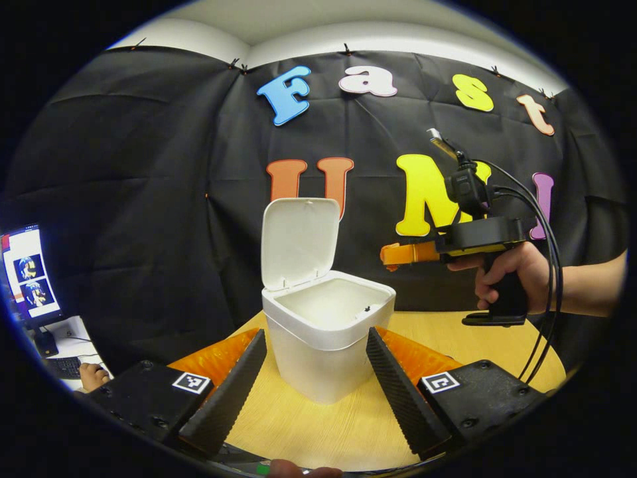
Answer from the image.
[INFO] pixel (346, 172) camera distance: 67.4 cm
[INFO] pixel (442, 271) z distance from camera: 63.4 cm
[INFO] pixel (154, 279) to pixel (375, 201) dist: 84.5 cm
[INFO] depth reading for pixel (375, 201): 66.3 cm
[INFO] pixel (154, 279) range from camera: 59.6 cm
